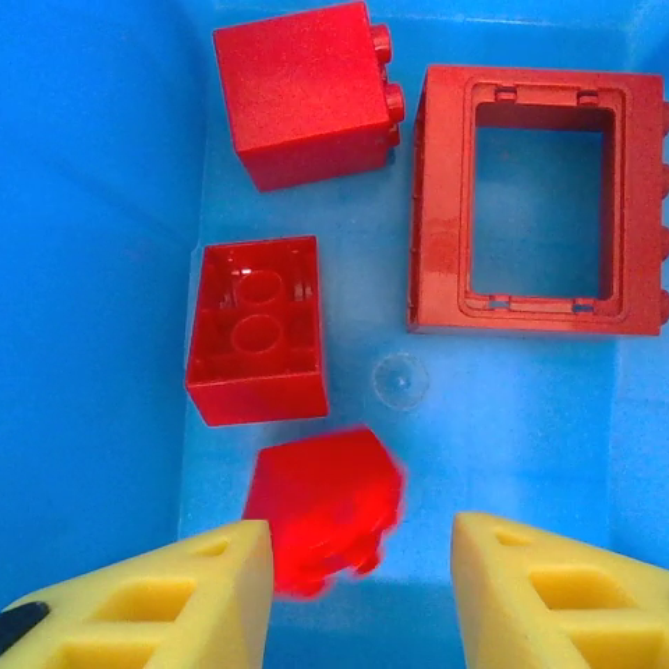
Which half of the picture would contain the part of the blue tray at (x=32, y=278), left or right, after a flip that keeps the left and right edges where they are? -> Left
If the left half of the photo were blacked out, could you still see the part of the blue tray at (x=32, y=278)? -> No
